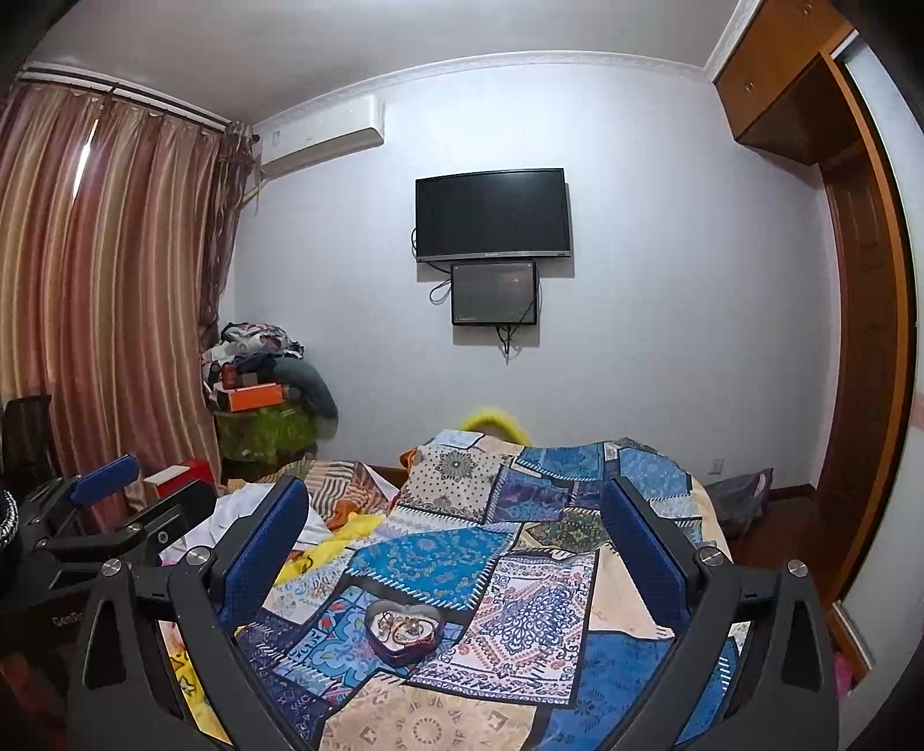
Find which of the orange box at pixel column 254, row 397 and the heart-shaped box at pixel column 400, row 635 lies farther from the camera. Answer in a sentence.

Ranking the orange box at pixel column 254, row 397 and the heart-shaped box at pixel column 400, row 635 by depth, the farther comes out as the orange box.

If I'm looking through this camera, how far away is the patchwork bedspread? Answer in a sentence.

The z-distance from the camera to the patchwork bedspread is 32.0 cm.

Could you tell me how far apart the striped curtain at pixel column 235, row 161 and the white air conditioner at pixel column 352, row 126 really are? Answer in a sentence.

The white air conditioner at pixel column 352, row 126 lies at a distance from the striped curtain at pixel column 235, row 161 of about 93.6 cm.

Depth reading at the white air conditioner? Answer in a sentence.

As far as I can tell, the white air conditioner is 153.9 cm from the camera.

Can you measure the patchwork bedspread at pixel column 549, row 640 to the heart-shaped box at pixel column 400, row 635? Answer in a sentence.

The straight-line distance between the patchwork bedspread at pixel column 549, row 640 and the heart-shaped box at pixel column 400, row 635 is 18.0 cm.

